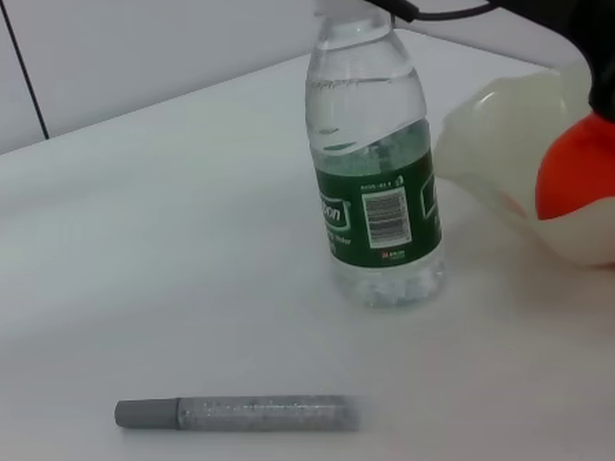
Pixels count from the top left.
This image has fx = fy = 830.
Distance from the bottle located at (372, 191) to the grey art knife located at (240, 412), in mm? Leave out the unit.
124
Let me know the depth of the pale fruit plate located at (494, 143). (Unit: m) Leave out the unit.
0.520
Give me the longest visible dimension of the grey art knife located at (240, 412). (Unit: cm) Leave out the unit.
11.4
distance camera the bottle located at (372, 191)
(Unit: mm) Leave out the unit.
409
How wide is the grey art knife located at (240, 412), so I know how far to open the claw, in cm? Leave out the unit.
1.5
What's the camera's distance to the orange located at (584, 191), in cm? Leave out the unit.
42.6
